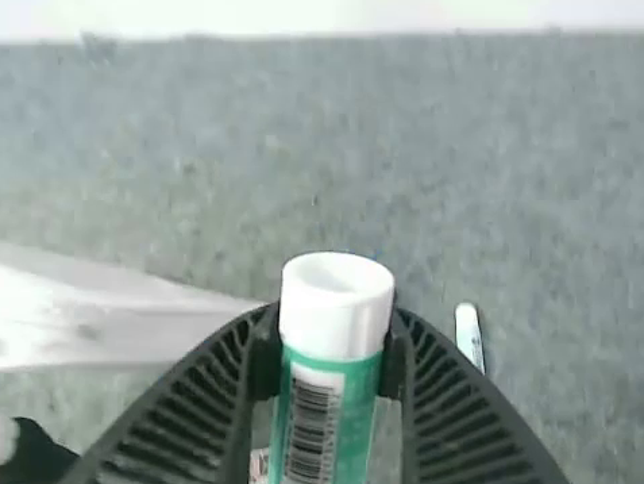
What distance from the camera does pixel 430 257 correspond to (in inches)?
13.85

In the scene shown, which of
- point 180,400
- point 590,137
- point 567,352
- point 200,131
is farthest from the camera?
point 200,131

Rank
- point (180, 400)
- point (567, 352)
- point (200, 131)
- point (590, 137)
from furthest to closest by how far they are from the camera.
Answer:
point (200, 131), point (590, 137), point (567, 352), point (180, 400)

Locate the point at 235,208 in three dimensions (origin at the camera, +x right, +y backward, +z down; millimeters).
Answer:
(-58, -418, -23)

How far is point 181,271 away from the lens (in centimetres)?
39.5

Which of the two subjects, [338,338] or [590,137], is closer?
[338,338]

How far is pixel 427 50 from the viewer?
1.591 ft

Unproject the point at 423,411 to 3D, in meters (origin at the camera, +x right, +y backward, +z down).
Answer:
(0.017, -0.100, 0.028)

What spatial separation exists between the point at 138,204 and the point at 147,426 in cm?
37.1

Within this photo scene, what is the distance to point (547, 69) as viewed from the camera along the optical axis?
438mm

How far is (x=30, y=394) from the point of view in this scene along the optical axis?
14.49 inches

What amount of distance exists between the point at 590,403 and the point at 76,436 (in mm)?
266

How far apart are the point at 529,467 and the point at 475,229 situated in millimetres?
279

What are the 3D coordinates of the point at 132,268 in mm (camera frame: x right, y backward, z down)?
(-123, -409, 17)

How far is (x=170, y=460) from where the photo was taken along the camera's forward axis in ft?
0.293

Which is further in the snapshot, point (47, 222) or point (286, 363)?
point (47, 222)

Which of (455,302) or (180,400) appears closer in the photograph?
(180,400)

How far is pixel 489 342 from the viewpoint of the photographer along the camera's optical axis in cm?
31.0

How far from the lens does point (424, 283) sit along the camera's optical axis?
343mm

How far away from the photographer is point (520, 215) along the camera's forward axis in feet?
1.164

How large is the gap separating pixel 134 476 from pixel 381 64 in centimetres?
44.7

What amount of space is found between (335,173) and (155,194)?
0.436 feet

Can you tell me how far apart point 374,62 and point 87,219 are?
25.1cm
